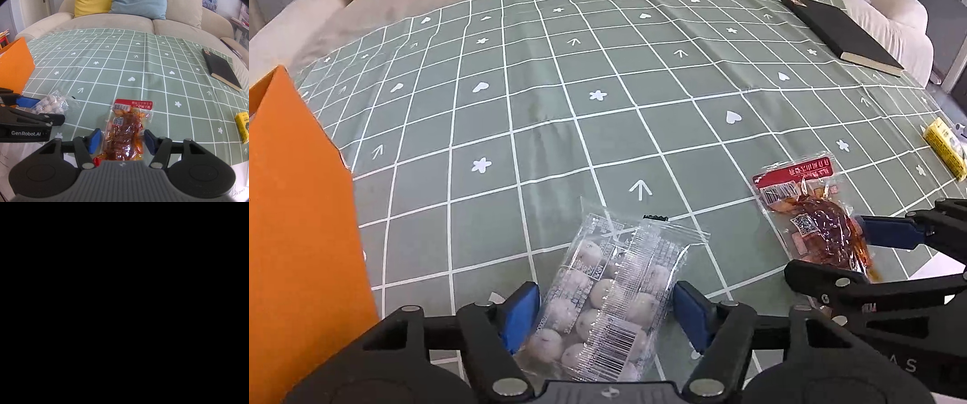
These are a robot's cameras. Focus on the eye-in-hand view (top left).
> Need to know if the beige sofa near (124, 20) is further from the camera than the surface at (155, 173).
yes
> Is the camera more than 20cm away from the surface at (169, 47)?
yes
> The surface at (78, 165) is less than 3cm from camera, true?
no
